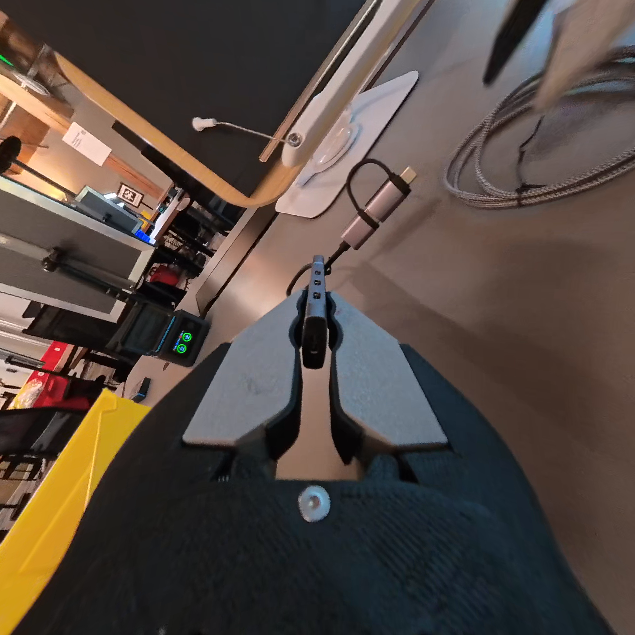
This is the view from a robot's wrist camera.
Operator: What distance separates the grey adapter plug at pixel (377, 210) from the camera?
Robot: 17.0 cm
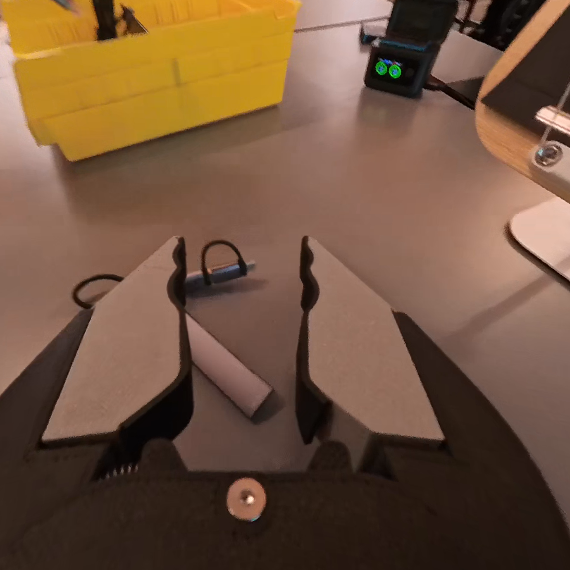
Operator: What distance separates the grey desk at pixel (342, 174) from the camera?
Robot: 33.9 cm
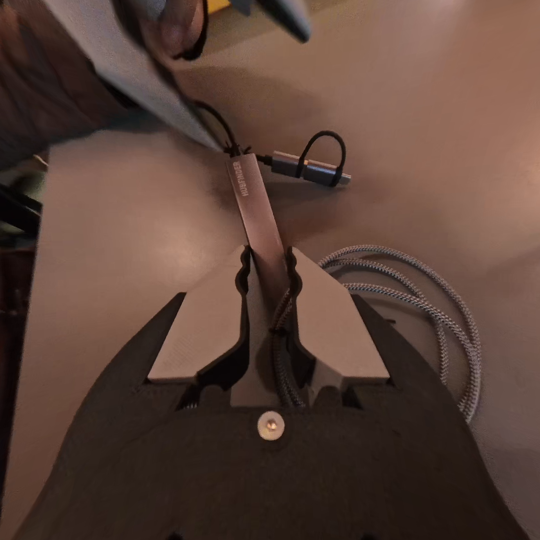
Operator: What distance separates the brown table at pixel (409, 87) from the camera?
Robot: 18.3 cm
